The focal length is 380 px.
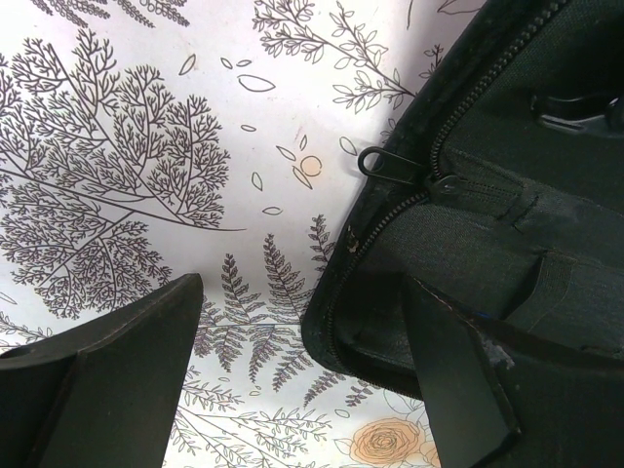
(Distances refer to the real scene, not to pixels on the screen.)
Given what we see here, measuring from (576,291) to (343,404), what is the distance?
116 mm

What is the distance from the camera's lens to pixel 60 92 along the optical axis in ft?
0.380

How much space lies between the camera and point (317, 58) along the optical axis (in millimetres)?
116

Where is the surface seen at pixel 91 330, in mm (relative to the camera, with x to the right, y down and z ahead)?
(-50, 22, 89)

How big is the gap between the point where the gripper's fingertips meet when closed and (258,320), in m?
0.027

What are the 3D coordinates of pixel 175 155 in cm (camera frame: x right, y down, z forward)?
(-4.3, -2.7, 12.7)

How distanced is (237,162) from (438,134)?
6.6 cm

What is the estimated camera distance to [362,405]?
0.622 ft

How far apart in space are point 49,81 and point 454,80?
0.123 meters

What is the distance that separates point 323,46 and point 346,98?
0.056 feet

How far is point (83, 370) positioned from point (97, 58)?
0.298 ft

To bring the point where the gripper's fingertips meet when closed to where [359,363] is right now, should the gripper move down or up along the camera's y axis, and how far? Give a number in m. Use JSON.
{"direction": "down", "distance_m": 0.038}

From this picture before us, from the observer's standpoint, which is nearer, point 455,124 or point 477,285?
point 455,124

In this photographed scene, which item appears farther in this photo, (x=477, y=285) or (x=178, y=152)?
(x=477, y=285)

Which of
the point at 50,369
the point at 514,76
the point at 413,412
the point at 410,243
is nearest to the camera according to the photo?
the point at 50,369

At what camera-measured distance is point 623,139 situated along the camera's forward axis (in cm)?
12.2

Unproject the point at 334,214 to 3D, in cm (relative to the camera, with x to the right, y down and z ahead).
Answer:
(1.1, -0.8, 14.1)

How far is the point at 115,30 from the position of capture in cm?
10.9

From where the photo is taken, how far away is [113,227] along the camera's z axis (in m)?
0.138

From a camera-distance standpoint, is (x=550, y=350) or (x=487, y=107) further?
(x=487, y=107)

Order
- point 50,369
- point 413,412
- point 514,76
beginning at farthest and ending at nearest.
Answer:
point 413,412 → point 514,76 → point 50,369

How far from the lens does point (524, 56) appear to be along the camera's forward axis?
0.358ft

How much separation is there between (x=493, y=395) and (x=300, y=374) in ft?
0.370

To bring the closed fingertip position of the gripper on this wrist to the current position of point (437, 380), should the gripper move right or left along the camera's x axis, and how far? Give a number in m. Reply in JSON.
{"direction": "right", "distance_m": 0.040}

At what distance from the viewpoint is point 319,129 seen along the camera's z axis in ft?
0.413

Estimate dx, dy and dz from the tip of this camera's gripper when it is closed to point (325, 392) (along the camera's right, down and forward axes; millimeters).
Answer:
(11, 57, 35)

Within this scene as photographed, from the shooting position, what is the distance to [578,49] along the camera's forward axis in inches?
4.28
